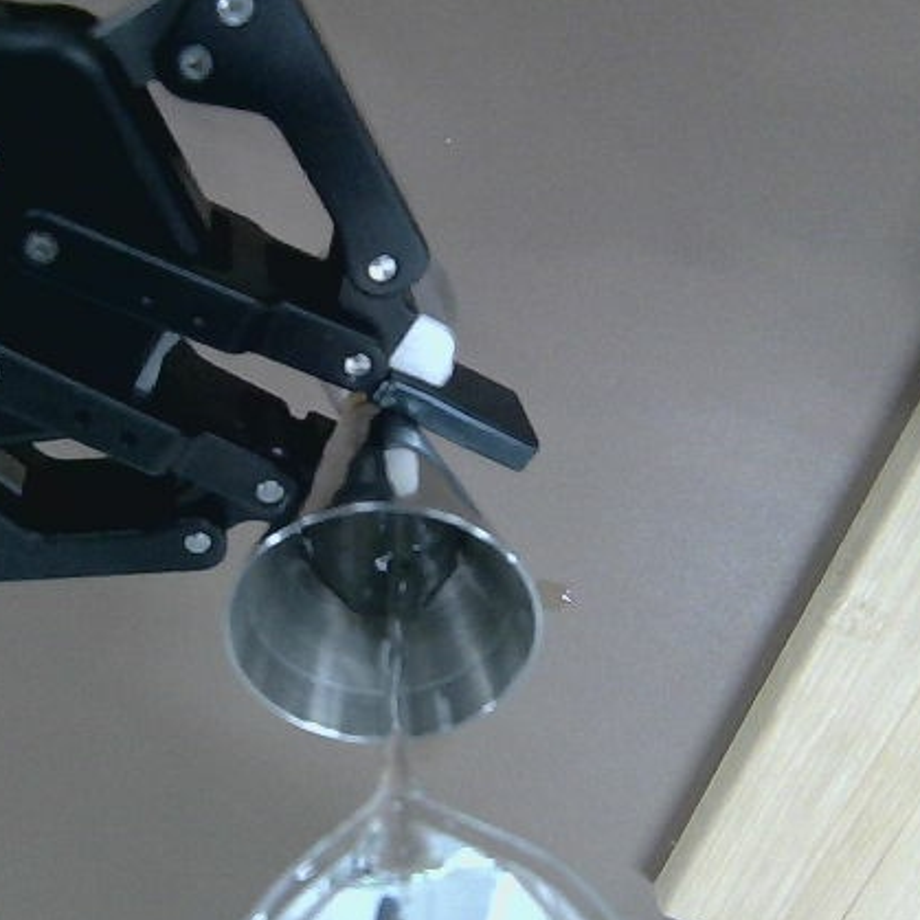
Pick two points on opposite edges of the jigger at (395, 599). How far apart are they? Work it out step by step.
Physical size: about 4.5 cm
Edges: (286, 527), (513, 677)
Size in the image = sqrt((513 - 286)^2 + (677 - 527)^2) = 272 px
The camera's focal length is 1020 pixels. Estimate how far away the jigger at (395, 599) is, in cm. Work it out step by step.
Distance from the camera = focal length * physical size / size in the image = 1020 * 4.5 / 272 = 16.9 cm
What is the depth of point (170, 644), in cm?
41.1
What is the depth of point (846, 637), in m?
0.351
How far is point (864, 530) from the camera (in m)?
0.343
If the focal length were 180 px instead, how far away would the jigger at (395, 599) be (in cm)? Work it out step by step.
Distance from the camera = focal length * physical size / size in the image = 180 * 4.5 / 272 = 3.0 cm
